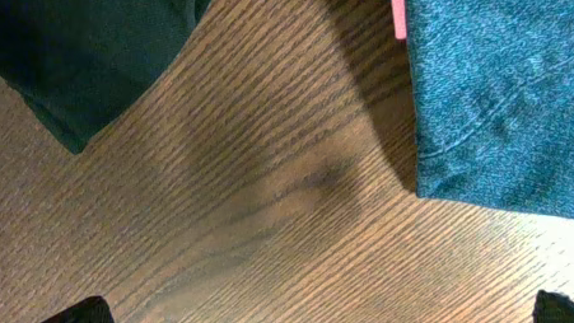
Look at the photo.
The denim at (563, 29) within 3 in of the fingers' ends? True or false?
False
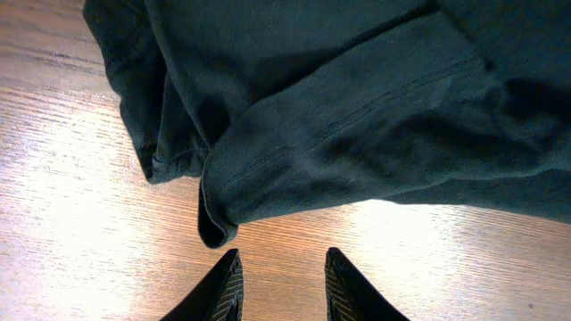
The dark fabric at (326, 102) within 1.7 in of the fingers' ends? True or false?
False
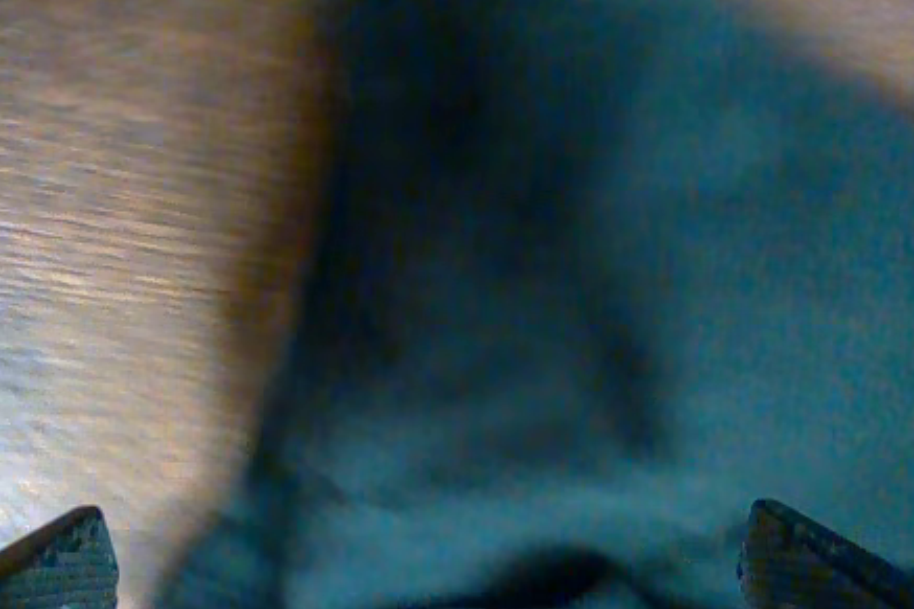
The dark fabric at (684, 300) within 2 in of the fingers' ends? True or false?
False
